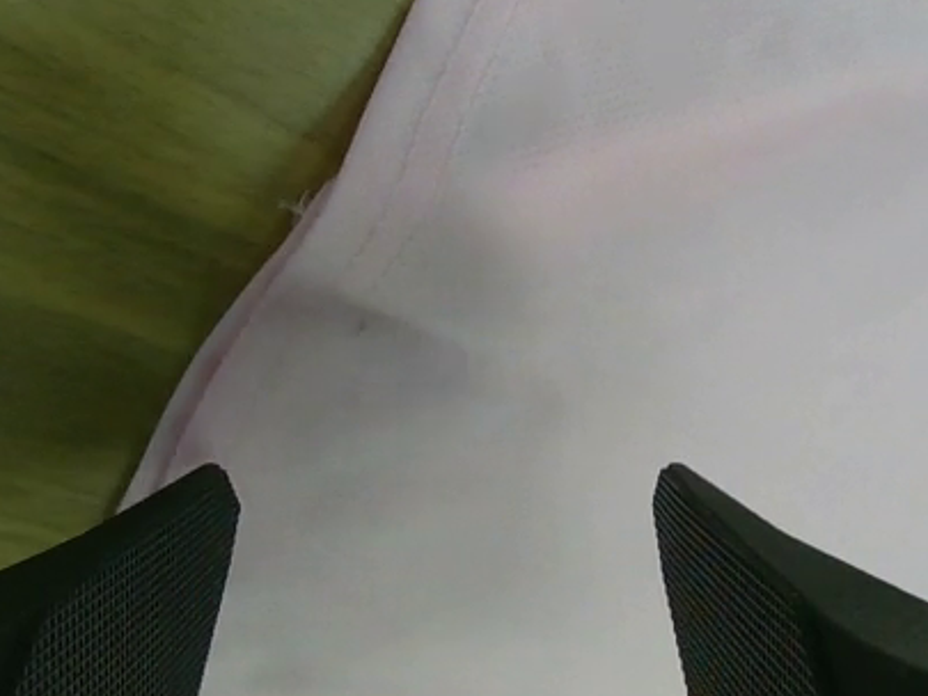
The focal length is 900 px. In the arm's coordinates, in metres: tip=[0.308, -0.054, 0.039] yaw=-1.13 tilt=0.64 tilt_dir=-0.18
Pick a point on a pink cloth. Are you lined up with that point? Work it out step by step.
Pink cloth: at (773, 168)
Where the gripper would land if lowered straight down: (380, 401)
Gap right in the picture ≈ 0.091 m
Gap up in the picture ≈ 0.040 m
Picture right, in the arm's axes = (cos(yaw), sin(yaw)) = (cos(-1.13), sin(-1.13)) = (0.427, -0.904)
Picture up, in the arm's axes = (-sin(yaw), cos(yaw)) = (0.904, 0.427)
Move = gap right × picture right + gap up × picture up = 0.091 × (0.427, -0.904) + 0.040 × (0.904, 0.427) = (0.075, -0.065) m
New position = tip + move = (0.308, -0.054) + (0.075, -0.065) = (0.383, -0.119) m
Distance to move = √(0.075² + (-0.065)²) = 0.099 m
Lined up (within 0.02 m)? 0.099 ≥ 0.02, so no
